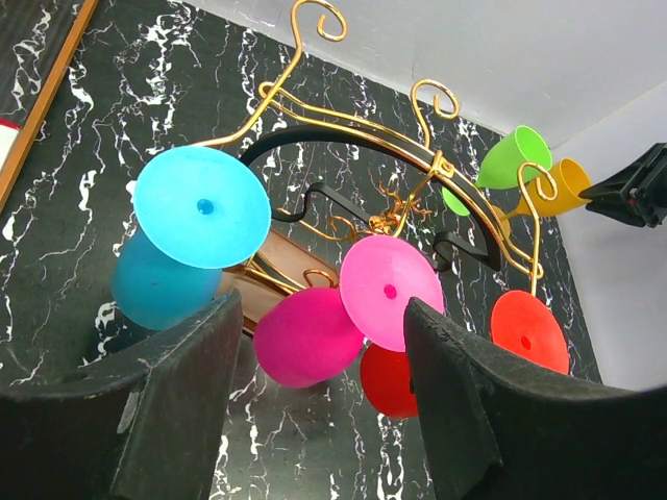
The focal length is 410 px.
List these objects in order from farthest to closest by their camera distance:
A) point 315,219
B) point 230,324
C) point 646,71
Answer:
point 646,71 → point 315,219 → point 230,324

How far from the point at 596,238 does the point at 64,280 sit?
3.129 feet

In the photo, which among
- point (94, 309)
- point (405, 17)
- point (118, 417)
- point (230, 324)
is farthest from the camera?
point (405, 17)

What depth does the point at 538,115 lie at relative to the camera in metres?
0.910

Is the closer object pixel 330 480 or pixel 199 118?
pixel 330 480

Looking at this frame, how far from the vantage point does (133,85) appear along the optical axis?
525 millimetres

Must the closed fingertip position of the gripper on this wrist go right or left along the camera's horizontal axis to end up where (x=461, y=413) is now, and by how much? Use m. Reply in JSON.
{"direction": "right", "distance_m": 0.030}

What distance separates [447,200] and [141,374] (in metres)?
0.724

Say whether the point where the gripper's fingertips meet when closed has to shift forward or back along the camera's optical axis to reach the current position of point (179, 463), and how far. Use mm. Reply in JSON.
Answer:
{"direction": "back", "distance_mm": 60}

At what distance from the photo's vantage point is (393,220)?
13.57 inches

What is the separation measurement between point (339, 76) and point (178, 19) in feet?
0.907

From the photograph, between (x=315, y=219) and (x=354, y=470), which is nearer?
(x=354, y=470)

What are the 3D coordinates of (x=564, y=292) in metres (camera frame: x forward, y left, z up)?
(0.816, -0.479, -0.079)

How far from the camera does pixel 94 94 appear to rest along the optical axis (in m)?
0.495

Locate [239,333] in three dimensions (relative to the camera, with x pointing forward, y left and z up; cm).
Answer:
(14.7, 3.1, -2.9)

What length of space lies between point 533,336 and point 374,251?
0.140 meters

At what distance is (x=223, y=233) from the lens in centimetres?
22.6

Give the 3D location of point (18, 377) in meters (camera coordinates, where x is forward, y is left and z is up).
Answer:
(0.362, 0.276, -0.112)

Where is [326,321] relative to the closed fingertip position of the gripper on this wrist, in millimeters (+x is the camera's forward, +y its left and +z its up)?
(153, -2, -32)

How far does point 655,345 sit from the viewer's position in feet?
2.388

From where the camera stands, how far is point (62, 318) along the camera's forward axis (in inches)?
15.53

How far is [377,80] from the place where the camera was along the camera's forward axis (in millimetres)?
779

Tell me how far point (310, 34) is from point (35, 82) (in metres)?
0.426

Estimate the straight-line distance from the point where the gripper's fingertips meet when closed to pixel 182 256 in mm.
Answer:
95

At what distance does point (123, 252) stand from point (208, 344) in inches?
9.10

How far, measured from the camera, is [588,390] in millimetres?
67

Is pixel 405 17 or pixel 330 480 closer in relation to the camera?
pixel 330 480
